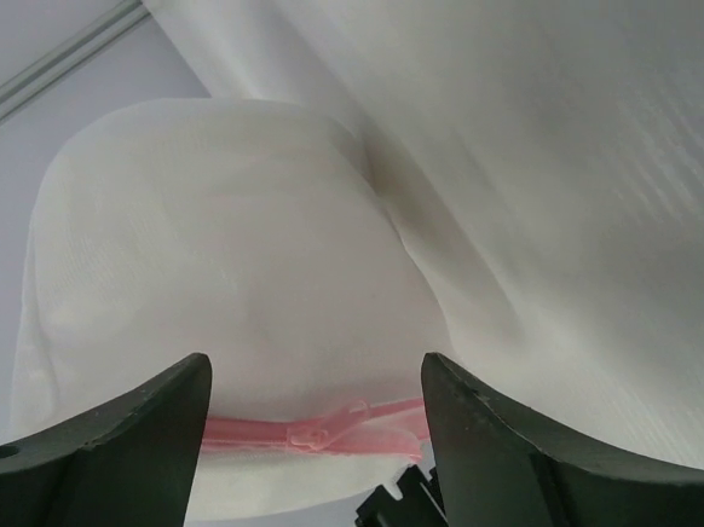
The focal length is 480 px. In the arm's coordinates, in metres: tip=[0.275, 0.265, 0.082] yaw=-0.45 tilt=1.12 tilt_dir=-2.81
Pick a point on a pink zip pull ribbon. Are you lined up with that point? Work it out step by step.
Pink zip pull ribbon: at (235, 435)
Spot straight below the gripper: (315, 358)
Offset right in the image: about 0.007 m (measured parallel to the ground, though from here the point appears left of the landing spot)
Offset up in the image: about -0.002 m
Image right, in the arm's axes = (cos(yaw), sin(yaw)) = (cos(-0.45), sin(-0.45)) = (0.900, -0.435)
Image up, in the arm's axes = (-sin(yaw), cos(yaw)) = (0.435, 0.900)
Move = offset right * image right + offset up * image up = 0.007 * (0.900, -0.435) + (-0.002) * (0.435, 0.900) = (0.005, -0.005) m
Target = tip + move = (0.275, 0.265) + (0.005, -0.005) = (0.280, 0.260) m
Distance to move = sqrt(0.005^2 + (-0.005)^2) = 0.007 m
Lined up (within 0.02 m)? 0.007 < 0.02, so yes
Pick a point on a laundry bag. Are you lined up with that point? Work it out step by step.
Laundry bag: at (219, 229)
Spot straight below the gripper: (315, 358)
Offset right in the image: about -0.056 m
Offset up in the image: about -0.022 m (measured parallel to the ground, though from here the point appears above the landing spot)
Image right, in the arm's axes = (cos(yaw), sin(yaw)) = (cos(-0.45), sin(-0.45)) = (0.900, -0.435)
Image up, in the arm's axes = (-sin(yaw), cos(yaw)) = (0.435, 0.900)
Move = offset right * image right + offset up * image up = -0.056 * (0.900, -0.435) + (-0.022) * (0.435, 0.900) = (-0.060, 0.005) m
Target = tip + move = (0.275, 0.265) + (-0.060, 0.005) = (0.215, 0.270) m
Distance to move = sqrt((-0.060)^2 + 0.005^2) = 0.060 m
Lined up (within 0.02 m)? 0.060 >= 0.02, so no
